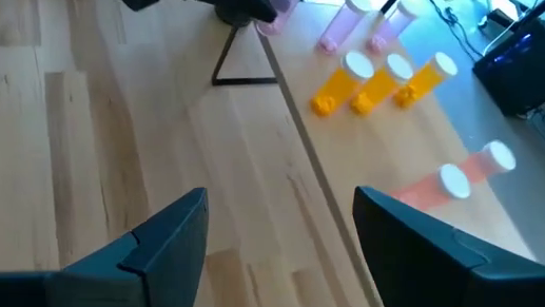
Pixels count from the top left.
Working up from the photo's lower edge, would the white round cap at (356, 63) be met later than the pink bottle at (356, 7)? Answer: no
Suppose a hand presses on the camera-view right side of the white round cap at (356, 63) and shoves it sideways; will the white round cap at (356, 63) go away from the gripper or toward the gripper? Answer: toward the gripper
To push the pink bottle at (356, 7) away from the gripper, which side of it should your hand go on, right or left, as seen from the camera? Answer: left
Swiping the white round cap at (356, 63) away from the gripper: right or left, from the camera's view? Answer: right
